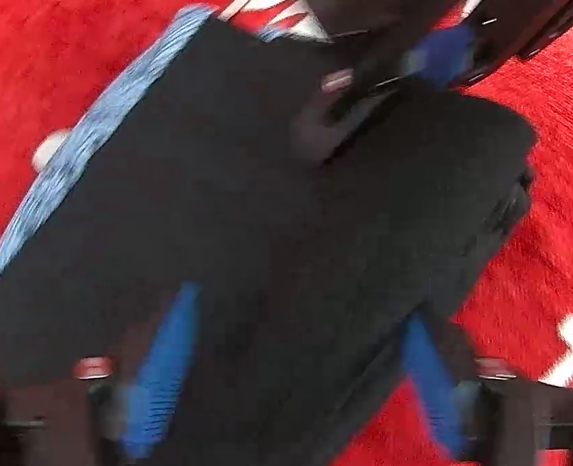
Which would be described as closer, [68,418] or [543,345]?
[68,418]

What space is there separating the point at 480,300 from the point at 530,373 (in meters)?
0.039

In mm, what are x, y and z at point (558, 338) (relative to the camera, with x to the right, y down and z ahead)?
(111, 47, 145)

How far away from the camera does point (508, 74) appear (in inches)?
7.17

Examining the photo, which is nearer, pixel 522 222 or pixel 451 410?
pixel 451 410

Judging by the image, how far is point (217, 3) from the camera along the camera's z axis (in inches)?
10.06

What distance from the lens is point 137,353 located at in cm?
9.0

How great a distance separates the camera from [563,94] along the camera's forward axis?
16.8 centimetres

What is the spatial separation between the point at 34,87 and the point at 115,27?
0.064 meters

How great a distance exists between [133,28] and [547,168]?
0.248 m

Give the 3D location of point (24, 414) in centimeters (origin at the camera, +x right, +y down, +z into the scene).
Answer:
(-5.2, 3.9, 6.8)

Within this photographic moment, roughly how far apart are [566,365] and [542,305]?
0.028m

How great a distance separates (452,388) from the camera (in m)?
0.080

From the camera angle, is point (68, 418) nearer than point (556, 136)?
Yes

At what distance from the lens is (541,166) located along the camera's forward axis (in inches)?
6.50

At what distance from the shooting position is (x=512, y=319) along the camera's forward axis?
15.5 cm

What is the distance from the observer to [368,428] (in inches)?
6.56

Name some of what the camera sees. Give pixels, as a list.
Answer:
- pants [200, 200]
- blue-grey patterned band [86, 148]
